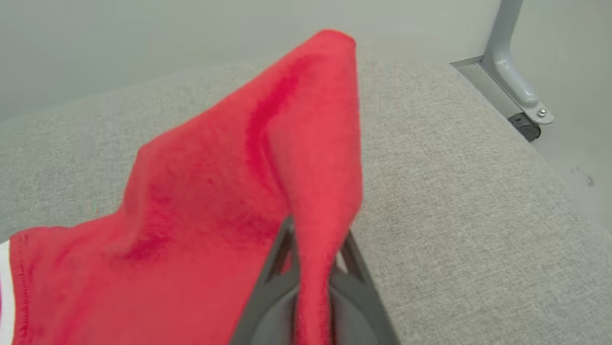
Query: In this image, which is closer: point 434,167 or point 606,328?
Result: point 606,328
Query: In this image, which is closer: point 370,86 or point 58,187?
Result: point 58,187
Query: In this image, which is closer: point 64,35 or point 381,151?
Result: point 381,151
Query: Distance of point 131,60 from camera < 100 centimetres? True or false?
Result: true
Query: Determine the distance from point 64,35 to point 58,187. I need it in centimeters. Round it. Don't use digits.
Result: forty-one centimetres
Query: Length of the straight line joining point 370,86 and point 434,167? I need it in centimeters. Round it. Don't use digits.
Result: nine centimetres
